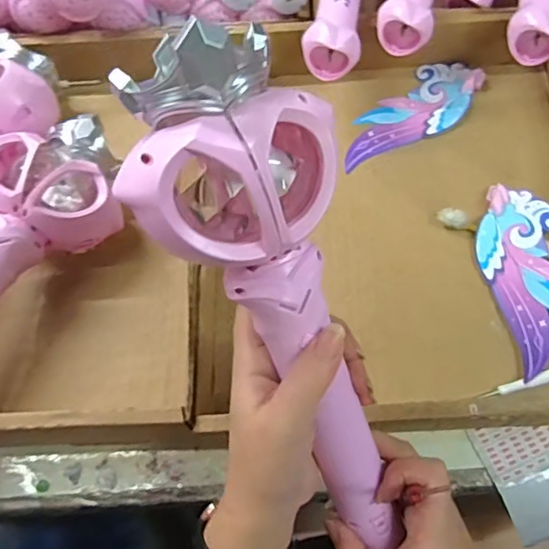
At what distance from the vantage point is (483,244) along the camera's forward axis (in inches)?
18.73

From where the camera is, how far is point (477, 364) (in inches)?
17.61

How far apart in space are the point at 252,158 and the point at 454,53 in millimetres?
417

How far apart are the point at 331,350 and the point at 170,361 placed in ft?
0.709

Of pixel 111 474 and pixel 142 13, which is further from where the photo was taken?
pixel 142 13

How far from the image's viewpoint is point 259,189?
23.1 centimetres

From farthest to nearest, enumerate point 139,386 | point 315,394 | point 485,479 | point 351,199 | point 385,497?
1. point 351,199
2. point 139,386
3. point 485,479
4. point 385,497
5. point 315,394

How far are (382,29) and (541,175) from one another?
0.200 m

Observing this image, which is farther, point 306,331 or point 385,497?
point 385,497

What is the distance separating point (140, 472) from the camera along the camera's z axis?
442 millimetres

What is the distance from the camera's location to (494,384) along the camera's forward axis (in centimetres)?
43.6

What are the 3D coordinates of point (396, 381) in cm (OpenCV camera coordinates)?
(9.9, 8.6, 44.9)

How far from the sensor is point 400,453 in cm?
35.4

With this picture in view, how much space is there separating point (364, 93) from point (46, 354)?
38.3 cm

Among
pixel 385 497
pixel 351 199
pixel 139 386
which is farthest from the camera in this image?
pixel 351 199

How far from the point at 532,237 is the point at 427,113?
0.529ft

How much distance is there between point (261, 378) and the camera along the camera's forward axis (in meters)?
0.303

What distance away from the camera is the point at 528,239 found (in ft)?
1.538

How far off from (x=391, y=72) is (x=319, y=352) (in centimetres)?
39.4

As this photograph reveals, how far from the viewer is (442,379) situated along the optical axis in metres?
0.448

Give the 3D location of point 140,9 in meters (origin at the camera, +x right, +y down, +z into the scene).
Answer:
(-0.131, -0.261, 0.552)

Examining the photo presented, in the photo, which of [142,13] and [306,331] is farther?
[142,13]

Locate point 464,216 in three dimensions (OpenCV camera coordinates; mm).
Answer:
(168, -51, 483)
